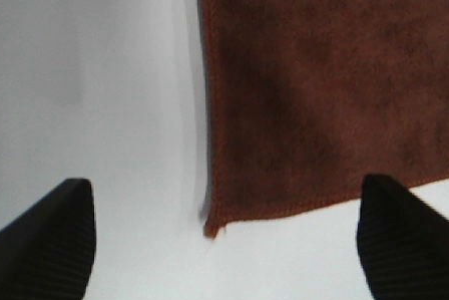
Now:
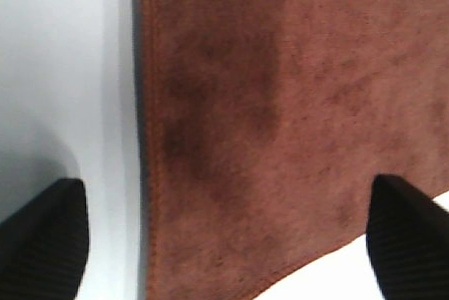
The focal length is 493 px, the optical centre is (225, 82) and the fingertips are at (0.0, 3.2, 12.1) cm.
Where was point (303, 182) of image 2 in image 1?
[357, 110]
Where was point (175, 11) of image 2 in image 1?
out of view
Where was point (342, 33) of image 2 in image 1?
out of view
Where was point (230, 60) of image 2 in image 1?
out of view
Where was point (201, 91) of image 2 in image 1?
[251, 11]
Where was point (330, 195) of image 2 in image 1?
[390, 130]
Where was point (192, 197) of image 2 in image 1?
[248, 98]
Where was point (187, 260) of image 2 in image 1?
[248, 155]
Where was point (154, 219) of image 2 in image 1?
[215, 112]
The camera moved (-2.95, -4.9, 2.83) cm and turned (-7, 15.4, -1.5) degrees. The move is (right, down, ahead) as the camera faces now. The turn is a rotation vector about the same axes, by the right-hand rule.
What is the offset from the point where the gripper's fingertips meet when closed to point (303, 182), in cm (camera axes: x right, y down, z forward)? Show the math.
Match in image 1: (357, 110)
Lens distortion: small
Corrected for the turn = (357, 110) rotated by (7, -15.4, 1.5) degrees = (221, 51)
Parallax in y = 51 - 182 = -131 px
Pixels from centre = 51 - 82 = -31 px
Depth = (focal length * move down - pixels from centre * move ahead) / parallax = (493 * (-4.9) - (-31) * 2.83) / (-131) = (-2415.7 - (-87.73)) / (-131) = -2327.97 / (-131) = 17.8 cm
Right of the camera = (x - centre x) * depth / focal length = (303 - 225) * 17.8 / 493 = 2.8 cm
Down from the camera = (y - centre y) * depth / focal length = (182 - 82) * 17.8 / 493 = 3.6 cm
From the fingertips = (right, down, depth) - fingertips = (2.8, 3.6, 17.8) - (0.0, 3.2, 12.1) = (2.8, 0.4, 5.7) cm
Between the fingers? no
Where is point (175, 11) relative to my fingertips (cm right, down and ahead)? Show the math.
Match in image 1: out of view, so can't triangulate
Depth: about 12.7 cm
Right of the camera = (x - centre x) * depth / focal length = (175 - 225) * 12.7 / 493 = -1.3 cm
Down from the camera = (y - centre y) * depth / focal length = (11 - 82) * 12.7 / 493 = -1.8 cm
From the fingertips = (right, down, depth) - fingertips = (-1.3, -1.8, 12.7) - (0.0, 3.2, 12.1) = (-1.3, -5.0, 0.6) cm
Between the fingers? no
